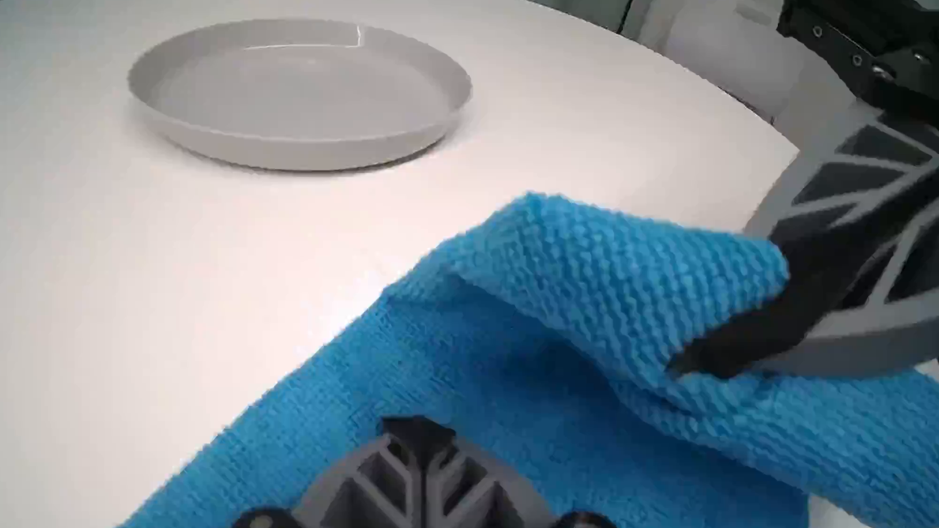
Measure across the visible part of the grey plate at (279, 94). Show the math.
Actual span ≈ 17.9 cm
Edges: (133, 94), (470, 94)
Span in pixels = 470 - 133 = 337 px
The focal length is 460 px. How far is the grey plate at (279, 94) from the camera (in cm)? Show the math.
Distance from the camera = focal length · actual span / span in pixels = 460 · 17.9 / 337 = 24.4 cm
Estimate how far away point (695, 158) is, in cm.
28.7
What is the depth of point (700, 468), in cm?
12.1
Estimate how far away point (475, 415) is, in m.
0.124
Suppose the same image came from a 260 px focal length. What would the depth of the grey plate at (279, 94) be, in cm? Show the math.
Distance from the camera = focal length · actual span / span in pixels = 260 · 17.9 / 337 = 13.8 cm
